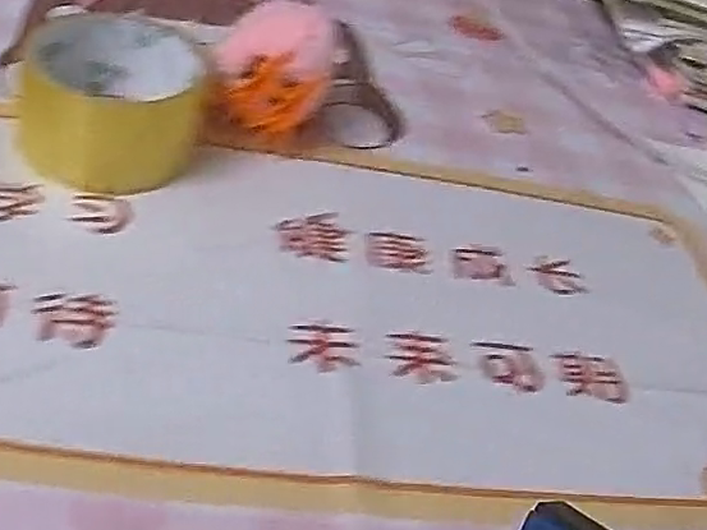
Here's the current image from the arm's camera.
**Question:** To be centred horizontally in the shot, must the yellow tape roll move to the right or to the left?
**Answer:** right

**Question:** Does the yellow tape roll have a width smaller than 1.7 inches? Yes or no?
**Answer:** no

